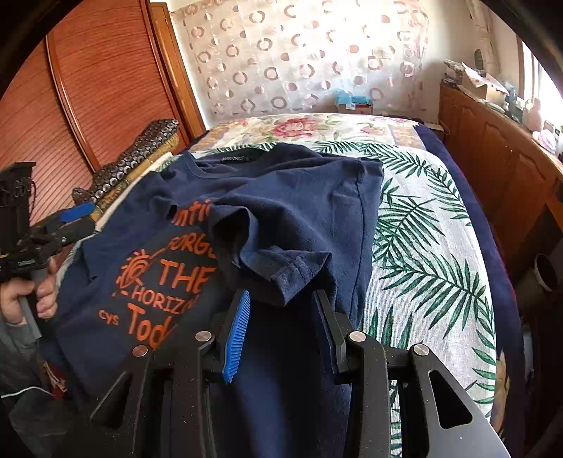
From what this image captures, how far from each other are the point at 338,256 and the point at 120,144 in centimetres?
109.6

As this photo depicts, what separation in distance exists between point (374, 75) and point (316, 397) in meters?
2.072

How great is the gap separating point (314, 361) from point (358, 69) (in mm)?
2037

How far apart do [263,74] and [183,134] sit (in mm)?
1011

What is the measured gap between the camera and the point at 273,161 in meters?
0.287

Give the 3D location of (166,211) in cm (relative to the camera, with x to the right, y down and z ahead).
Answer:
(-15.0, -3.8, 25.9)

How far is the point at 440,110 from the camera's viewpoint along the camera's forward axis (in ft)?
4.223

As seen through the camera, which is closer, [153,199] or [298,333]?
[298,333]

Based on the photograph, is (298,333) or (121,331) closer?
(298,333)

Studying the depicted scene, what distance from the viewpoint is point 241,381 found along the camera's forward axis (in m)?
0.118

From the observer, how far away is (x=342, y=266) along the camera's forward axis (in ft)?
0.509

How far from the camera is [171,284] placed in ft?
0.633

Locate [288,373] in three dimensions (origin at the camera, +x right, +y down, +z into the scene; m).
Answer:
(0.006, 0.086, 0.122)

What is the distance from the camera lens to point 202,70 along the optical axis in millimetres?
1560

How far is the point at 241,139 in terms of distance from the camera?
1.038m

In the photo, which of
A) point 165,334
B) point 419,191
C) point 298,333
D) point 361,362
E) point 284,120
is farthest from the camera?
point 284,120

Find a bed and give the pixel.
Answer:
(433, 226)

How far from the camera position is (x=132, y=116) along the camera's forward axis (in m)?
0.769
